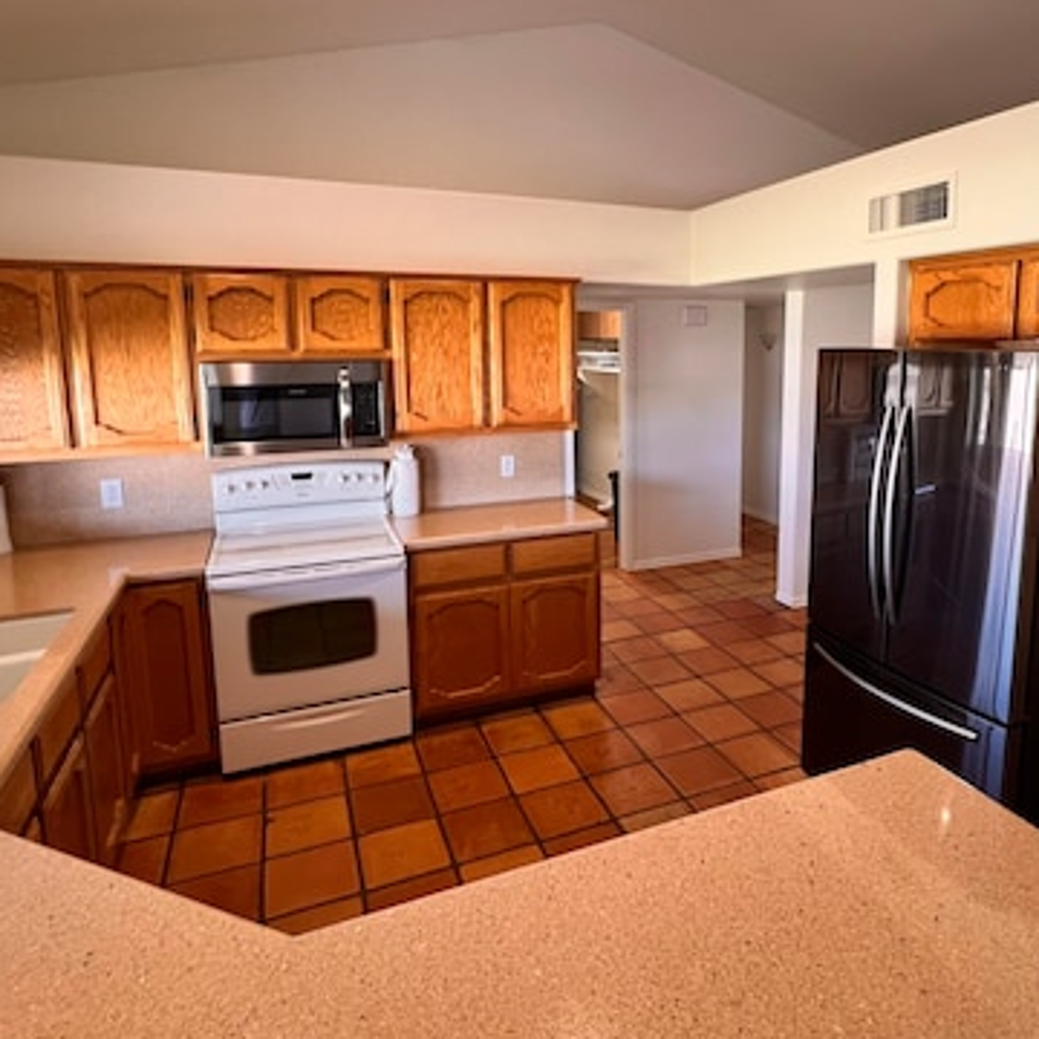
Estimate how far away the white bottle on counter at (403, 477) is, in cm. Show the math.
Edge pixels: (404, 443), (407, 518)
Real size ≈ 34.8 cm
Apparent size = √((407 − 404)² + (518 − 443)²) = 75 px
Focal length ≈ 760 px
Distance = focal length × real size / apparent size = 760 × 34.8 / 75 = 352.6 cm
